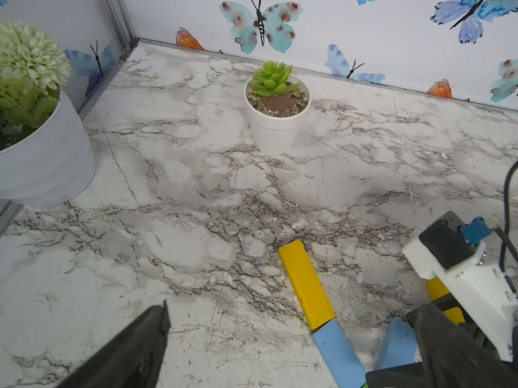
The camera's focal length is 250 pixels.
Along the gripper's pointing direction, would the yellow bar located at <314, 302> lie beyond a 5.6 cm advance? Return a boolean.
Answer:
true
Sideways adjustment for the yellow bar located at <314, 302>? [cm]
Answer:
right by 3 cm
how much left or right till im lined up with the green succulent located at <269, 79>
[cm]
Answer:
left by 2 cm
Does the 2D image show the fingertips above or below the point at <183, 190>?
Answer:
below
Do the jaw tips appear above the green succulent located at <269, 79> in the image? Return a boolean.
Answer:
false
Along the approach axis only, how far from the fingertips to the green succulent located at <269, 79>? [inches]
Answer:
11 in
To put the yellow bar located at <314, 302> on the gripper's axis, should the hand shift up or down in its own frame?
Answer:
down
